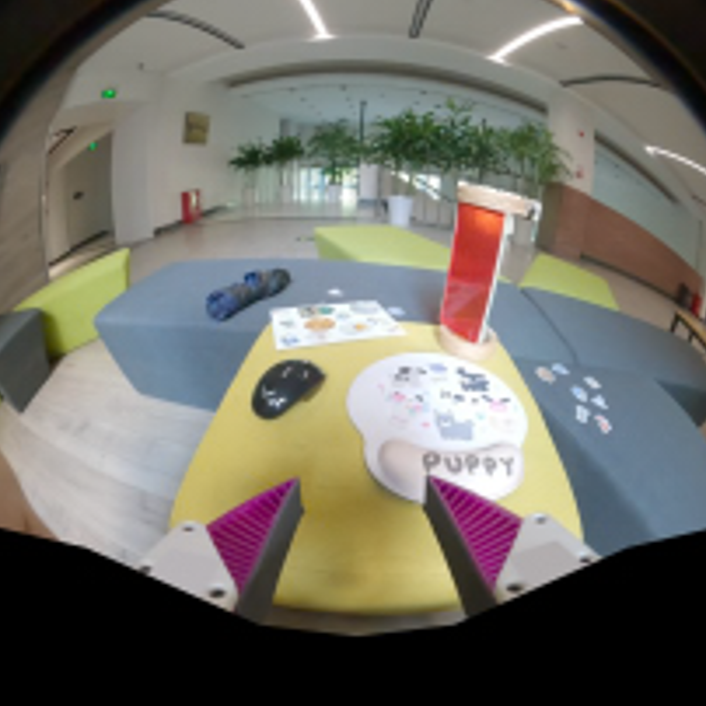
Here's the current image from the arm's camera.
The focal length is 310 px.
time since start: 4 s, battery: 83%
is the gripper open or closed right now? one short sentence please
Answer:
the gripper is open.
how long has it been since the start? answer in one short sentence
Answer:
it has been 4 s since the start.
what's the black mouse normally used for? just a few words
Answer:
moving a computer's cursor
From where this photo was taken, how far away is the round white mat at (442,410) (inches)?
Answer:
13.5 in
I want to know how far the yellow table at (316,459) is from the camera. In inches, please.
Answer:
11.3 in
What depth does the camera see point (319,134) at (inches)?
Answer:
201.9 in
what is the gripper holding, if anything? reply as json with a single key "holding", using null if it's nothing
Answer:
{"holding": null}
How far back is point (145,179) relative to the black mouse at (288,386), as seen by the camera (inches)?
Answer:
112.8 in
